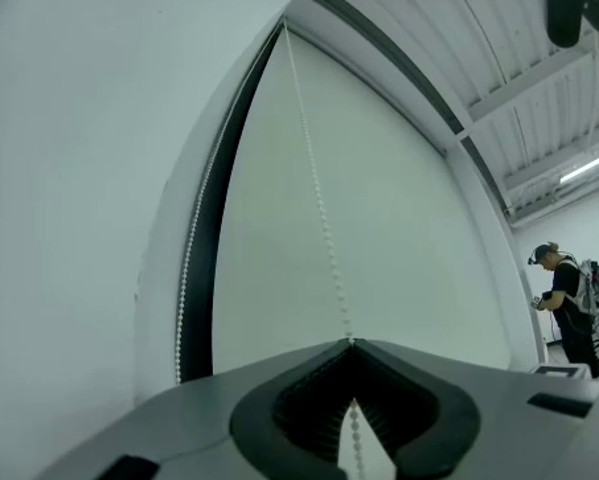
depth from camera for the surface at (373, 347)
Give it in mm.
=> 84
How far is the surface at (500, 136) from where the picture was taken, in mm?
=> 1194
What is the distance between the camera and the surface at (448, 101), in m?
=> 0.91
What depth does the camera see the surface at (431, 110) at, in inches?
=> 37
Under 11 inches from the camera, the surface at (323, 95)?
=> No
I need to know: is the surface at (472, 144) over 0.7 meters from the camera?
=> Yes
